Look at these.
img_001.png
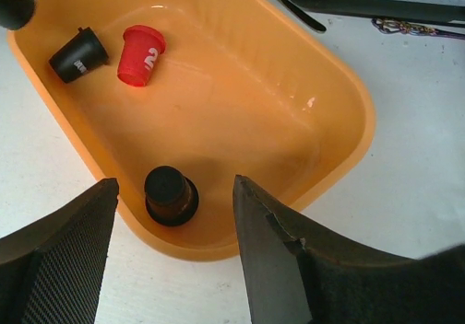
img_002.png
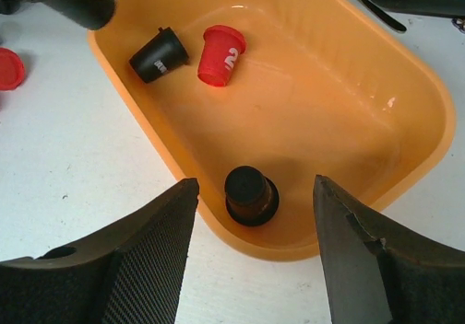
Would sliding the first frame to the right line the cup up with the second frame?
Yes.
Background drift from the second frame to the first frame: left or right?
Left.
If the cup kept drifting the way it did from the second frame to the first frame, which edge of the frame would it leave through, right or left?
Left.
